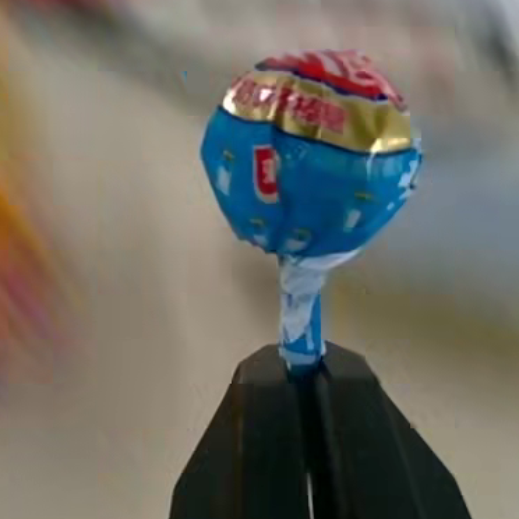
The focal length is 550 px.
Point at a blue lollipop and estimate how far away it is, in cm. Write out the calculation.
Pixel: (313, 156)
Edges: (235, 233), (420, 152)
Span in pixels = sqrt((420 - 235)^2 + (233 - 152)^2) = 202 px
Physical span: about 3.1 cm
Distance from the camera = focal length * physical span / span in pixels = 550 * 3.1 / 202 = 8.4 cm
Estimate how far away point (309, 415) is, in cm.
7.9
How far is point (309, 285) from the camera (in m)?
0.083
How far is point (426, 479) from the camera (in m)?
0.066
